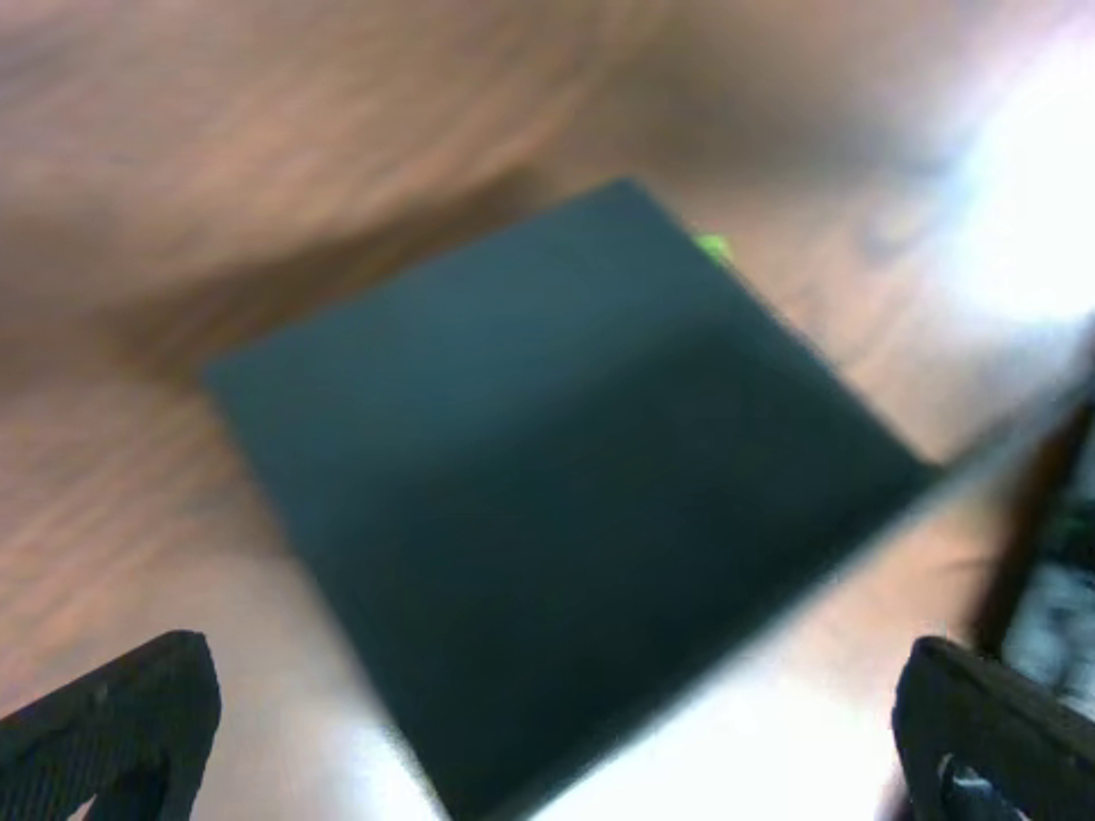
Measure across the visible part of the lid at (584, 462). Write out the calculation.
Actual span ≈ 19.9 cm
Edge pixels: (334, 610), (796, 339)
Apparent span = √((796 - 334)² + (610 - 339)²) = 536 px
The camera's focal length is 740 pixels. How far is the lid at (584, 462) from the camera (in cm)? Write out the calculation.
Depth = focal length × actual span / apparent span = 740 × 19.9 / 536 = 27.5 cm
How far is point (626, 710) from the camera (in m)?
0.232
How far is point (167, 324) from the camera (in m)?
0.344
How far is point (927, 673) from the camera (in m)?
0.087
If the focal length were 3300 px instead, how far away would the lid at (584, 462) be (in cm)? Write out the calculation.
Depth = focal length × actual span / apparent span = 3300 × 19.9 / 536 = 122.5 cm
